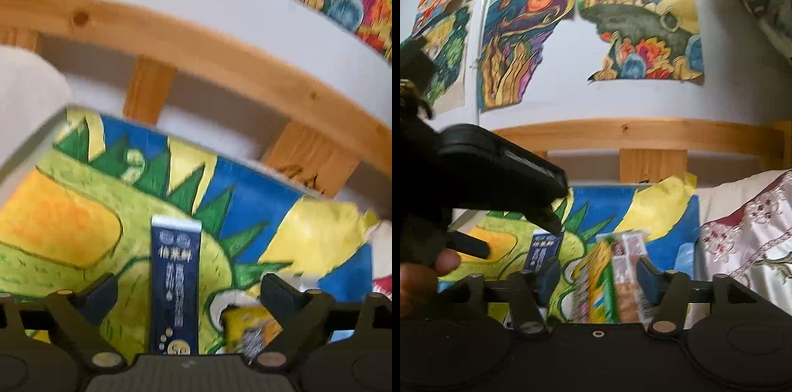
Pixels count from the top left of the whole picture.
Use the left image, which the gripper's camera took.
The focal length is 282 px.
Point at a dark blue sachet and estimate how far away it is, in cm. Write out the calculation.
Location: (175, 273)
Opposite edges: (151, 284), (198, 286)
Size in pixels = √((198 - 151)² + (286 - 284)²) = 47 px
Actual size ≈ 3.7 cm
Depth = focal length · actual size / size in pixels = 282 · 3.7 / 47 = 22.2 cm
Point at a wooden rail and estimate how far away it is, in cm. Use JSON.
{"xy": [226, 60], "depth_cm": 27.3}
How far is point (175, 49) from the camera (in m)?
0.271
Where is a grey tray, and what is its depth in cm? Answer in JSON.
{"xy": [9, 174], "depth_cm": 22.1}
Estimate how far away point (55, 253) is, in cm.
21.2
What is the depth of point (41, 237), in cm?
21.6
